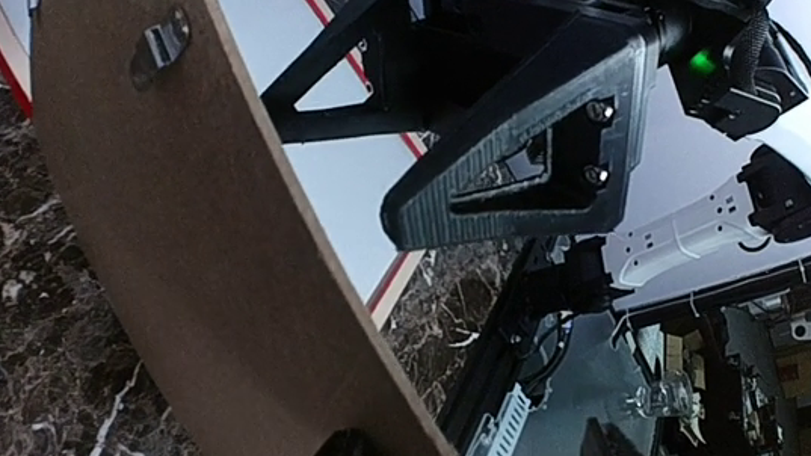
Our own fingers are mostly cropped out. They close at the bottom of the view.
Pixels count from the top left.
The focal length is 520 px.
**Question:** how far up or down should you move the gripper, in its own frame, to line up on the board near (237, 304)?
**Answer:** 2.0 cm up

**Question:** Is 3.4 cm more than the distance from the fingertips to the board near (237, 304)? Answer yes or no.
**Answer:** No

